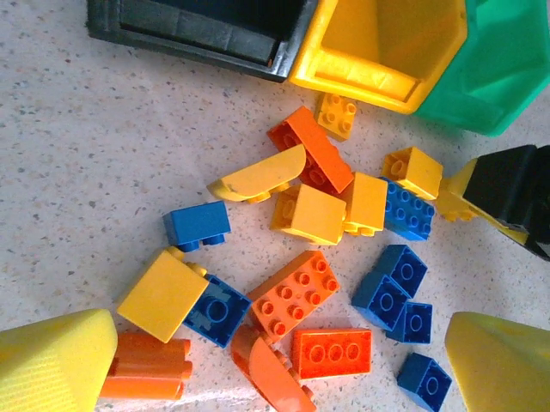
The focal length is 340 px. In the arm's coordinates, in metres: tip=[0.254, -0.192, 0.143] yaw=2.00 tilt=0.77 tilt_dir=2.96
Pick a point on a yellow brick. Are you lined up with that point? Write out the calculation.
Yellow brick: at (159, 300)
Where the gripper would land if lowered vertically: (190, 290)
Gap right in the image ≈ -0.016 m
Gap up in the image ≈ -0.005 m
Image right, in the arm's axes = (cos(yaw), sin(yaw)) = (cos(2.00), sin(2.00)) = (-0.416, 0.909)
Image up, in the arm's axes = (-sin(yaw), cos(yaw)) = (-0.909, -0.416)
Move = gap right × image right + gap up × image up = -0.016 × (-0.416, 0.909) + (-0.005) × (-0.909, -0.416) = (0.011, -0.012) m
Target = tip + move = (0.254, -0.192) + (0.011, -0.012) = (0.265, -0.204) m
Length of the move = √(0.011² + (-0.012)²) = 0.016 m
Lined up (within 0.02 m)? 0.016 < 0.02, so yes
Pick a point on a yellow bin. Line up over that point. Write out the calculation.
Yellow bin: at (381, 53)
Where the gripper would land if lowered vertically: (190, 290)
Gap right in the image ≈ 0.170 m
Gap up in the image ≈ 0.201 m
Image right, in the arm's axes = (cos(yaw), sin(yaw)) = (cos(2.00), sin(2.00)) = (-0.416, 0.909)
Image up, in the arm's axes = (-sin(yaw), cos(yaw)) = (-0.909, -0.416)
Move = gap right × image right + gap up × image up = 0.170 × (-0.416, 0.909) + 0.201 × (-0.909, -0.416) = (-0.253, 0.071) m
Target = tip + move = (0.254, -0.192) + (-0.253, 0.071) = (0.001, -0.121) m
Length of the move = √((-0.253)² + 0.071²) = 0.263 m
Lined up before moving (within 0.02 m)? 0.263 ≥ 0.02, so no
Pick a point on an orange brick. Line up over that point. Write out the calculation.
Orange brick: at (285, 299)
Where the gripper would land if lowered vertically: (190, 290)
Gap right in the image ≈ 0.064 m
Gap up in the image ≈ -0.009 m
Image right, in the arm's axes = (cos(yaw), sin(yaw)) = (cos(2.00), sin(2.00)) = (-0.416, 0.909)
Image up, in the arm's axes = (-sin(yaw), cos(yaw)) = (-0.909, -0.416)
Move = gap right × image right + gap up × image up = 0.064 × (-0.416, 0.909) + (-0.009) × (-0.909, -0.416) = (-0.018, 0.062) m
Target = tip + move = (0.254, -0.192) + (-0.018, 0.062) = (0.236, -0.130) m
Length of the move = √((-0.018)² + 0.062²) = 0.065 m
Lined up before moving (within 0.02 m)? 0.065 ≥ 0.02, so no
